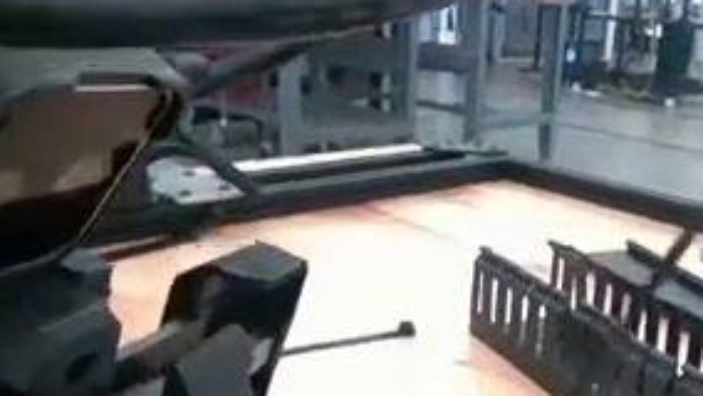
- What's the distance to the spot at pixel (256, 23) from the camera position?
- It's 0.094 metres away.
- quick q: the spot at pixel (337, 280) under 1 metre from the cam?
- yes
- Along the viewing direction, how far away is the spot at pixel (45, 16)?
- 0.088 metres from the camera.
- Any idea how far the spot at pixel (337, 280) is from the spot at pixel (644, 65)?
- It comes to 4.319 metres.
